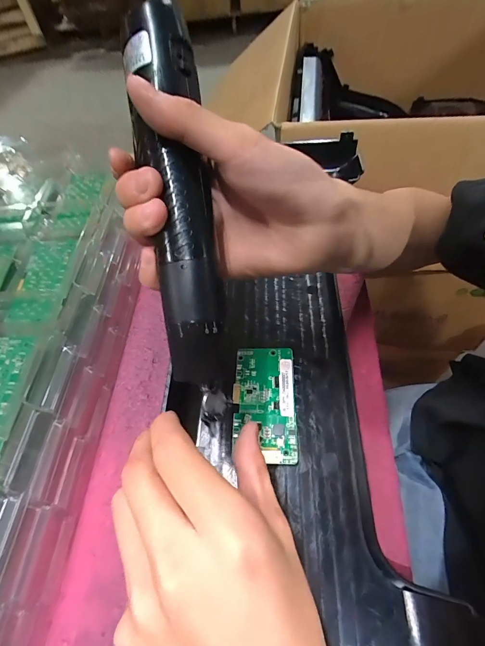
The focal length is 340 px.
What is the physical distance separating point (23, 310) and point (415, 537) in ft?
1.478

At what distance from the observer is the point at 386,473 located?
24.4cm

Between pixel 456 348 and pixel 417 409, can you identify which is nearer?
pixel 417 409

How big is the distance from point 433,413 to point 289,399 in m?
0.238

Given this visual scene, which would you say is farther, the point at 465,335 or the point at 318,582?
the point at 465,335

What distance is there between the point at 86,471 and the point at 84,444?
0.066 ft

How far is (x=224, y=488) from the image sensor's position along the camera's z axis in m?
0.136

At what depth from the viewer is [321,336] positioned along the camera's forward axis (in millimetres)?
310

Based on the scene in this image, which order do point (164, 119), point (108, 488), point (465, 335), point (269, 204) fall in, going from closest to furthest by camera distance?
point (164, 119)
point (269, 204)
point (108, 488)
point (465, 335)

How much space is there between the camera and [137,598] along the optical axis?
0.125 m

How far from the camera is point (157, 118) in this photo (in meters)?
0.157

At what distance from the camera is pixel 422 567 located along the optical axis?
1.147 feet

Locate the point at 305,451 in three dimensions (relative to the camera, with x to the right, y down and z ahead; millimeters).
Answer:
(46, 95, 251)

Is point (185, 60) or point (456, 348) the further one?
point (456, 348)

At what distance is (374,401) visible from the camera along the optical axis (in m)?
0.275

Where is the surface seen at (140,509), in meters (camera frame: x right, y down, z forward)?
(-0.040, 0.074, 0.135)

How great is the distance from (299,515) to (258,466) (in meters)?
0.078

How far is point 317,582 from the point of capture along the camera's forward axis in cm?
20.8

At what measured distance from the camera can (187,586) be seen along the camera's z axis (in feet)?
0.372

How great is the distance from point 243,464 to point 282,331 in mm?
150

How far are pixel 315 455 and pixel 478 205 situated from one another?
24.1 cm

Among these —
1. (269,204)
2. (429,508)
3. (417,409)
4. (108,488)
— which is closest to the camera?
(269,204)

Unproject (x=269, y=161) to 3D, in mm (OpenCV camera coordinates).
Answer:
(13, -79, 167)
